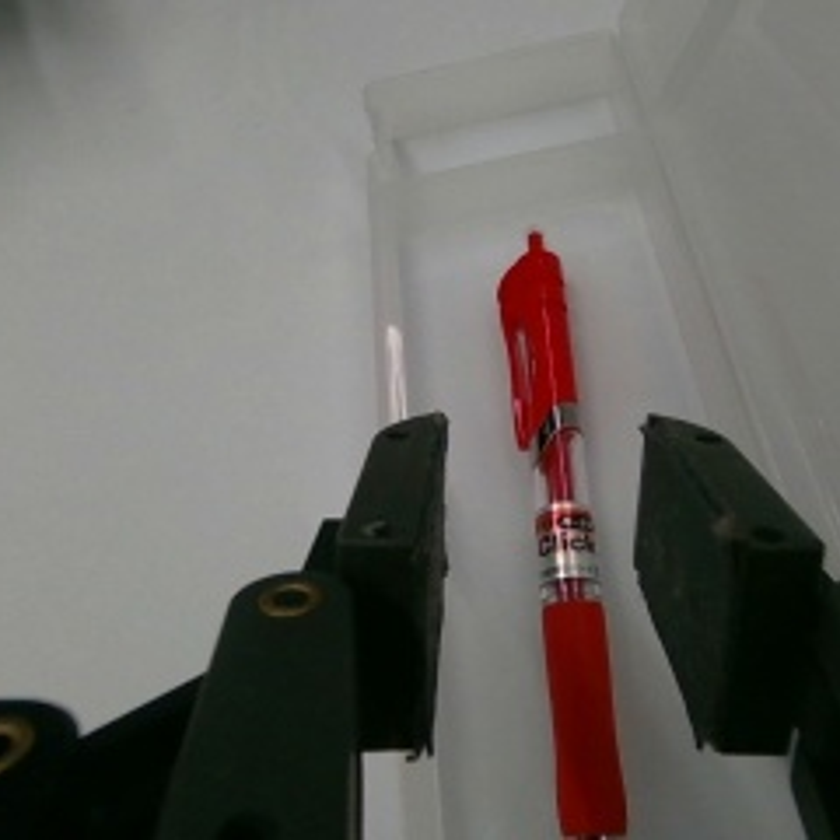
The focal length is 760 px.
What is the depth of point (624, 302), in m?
0.19
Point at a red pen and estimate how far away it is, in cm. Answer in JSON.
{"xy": [533, 292], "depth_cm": 17.7}
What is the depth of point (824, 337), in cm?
17.2
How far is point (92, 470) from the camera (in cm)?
19.0
